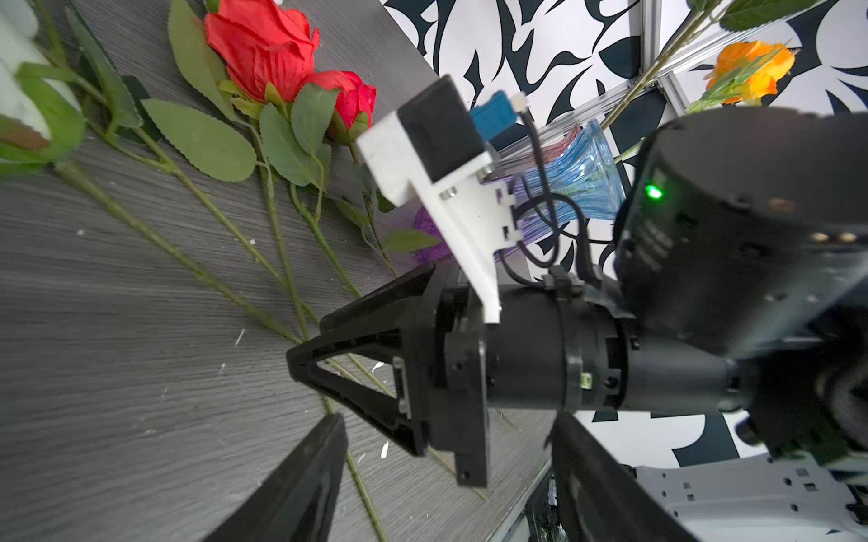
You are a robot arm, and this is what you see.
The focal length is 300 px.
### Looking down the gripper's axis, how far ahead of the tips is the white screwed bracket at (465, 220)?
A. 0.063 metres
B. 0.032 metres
A. 0.063 metres

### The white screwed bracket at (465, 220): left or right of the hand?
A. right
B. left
A. right

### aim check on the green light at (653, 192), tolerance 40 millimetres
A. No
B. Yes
A. No

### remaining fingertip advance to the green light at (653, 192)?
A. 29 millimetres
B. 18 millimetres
A. 29 millimetres

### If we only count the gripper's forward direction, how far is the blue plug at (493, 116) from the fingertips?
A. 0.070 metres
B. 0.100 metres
A. 0.070 metres

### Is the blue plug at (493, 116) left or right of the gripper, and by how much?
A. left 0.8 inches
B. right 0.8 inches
B. right 0.8 inches

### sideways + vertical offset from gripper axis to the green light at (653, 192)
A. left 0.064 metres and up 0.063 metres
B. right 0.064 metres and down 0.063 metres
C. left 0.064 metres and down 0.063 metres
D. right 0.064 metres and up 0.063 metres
D. right 0.064 metres and up 0.063 metres

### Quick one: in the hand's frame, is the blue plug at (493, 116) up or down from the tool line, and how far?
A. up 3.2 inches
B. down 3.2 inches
A. up 3.2 inches

